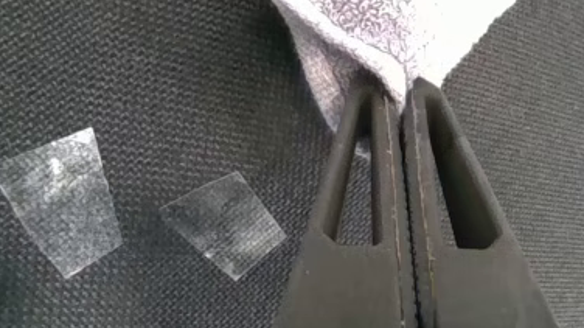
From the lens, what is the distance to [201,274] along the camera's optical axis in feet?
0.402

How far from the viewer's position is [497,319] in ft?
0.244

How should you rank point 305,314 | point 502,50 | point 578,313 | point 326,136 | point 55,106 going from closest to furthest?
point 305,314 < point 55,106 < point 326,136 < point 502,50 < point 578,313

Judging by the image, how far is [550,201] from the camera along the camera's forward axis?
16.8 centimetres

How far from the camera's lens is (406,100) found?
0.116m

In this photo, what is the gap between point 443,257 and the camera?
8.3 centimetres

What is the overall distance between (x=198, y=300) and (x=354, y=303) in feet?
0.187

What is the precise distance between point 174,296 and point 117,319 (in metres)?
0.013

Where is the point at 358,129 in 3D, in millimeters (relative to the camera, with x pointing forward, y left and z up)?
(115, -15, 8)

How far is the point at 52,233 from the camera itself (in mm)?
109

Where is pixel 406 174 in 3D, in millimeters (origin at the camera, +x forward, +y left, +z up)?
(99, -23, -2)

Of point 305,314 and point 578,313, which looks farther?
point 578,313

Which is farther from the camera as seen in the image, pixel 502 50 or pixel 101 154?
pixel 502 50

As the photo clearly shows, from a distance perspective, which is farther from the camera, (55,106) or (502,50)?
(502,50)

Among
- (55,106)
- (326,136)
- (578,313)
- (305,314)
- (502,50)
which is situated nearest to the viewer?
(305,314)

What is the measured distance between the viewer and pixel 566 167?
169 millimetres

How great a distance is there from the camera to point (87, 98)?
10.8 cm

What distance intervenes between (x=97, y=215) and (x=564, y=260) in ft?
0.509

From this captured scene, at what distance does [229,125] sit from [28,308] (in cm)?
5.7

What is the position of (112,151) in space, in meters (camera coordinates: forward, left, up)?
(0.112, 0.038, 0.003)

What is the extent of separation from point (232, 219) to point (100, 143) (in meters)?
0.035

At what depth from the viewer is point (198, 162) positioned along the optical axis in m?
0.119

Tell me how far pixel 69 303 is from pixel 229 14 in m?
0.073
